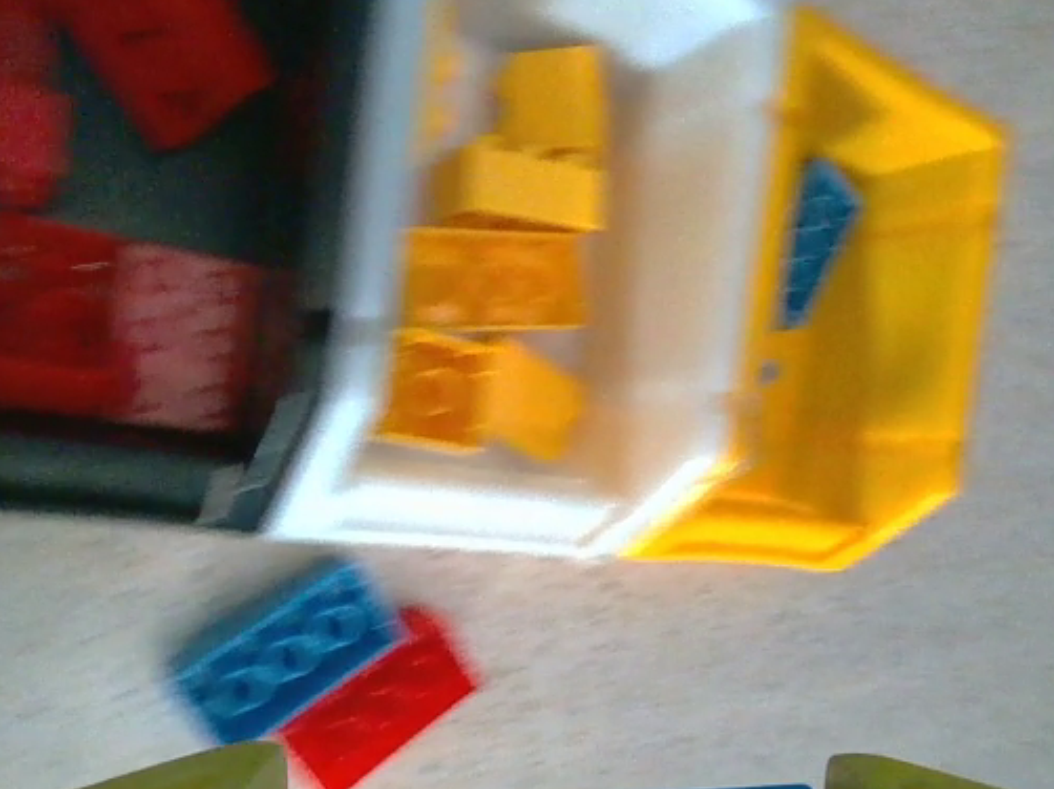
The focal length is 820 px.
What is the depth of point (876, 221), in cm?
34.0
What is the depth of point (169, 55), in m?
0.212
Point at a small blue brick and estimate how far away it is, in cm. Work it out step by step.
Location: (830, 204)
Opposite edges: (809, 308), (835, 168)
Size in pixels = √((835 - 809)² + (308 - 168)²) = 142 px
True size ≈ 5.8 cm
Depth = focal length · true size / size in pixels = 820 · 5.8 / 142 = 33.5 cm
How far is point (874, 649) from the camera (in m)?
0.420
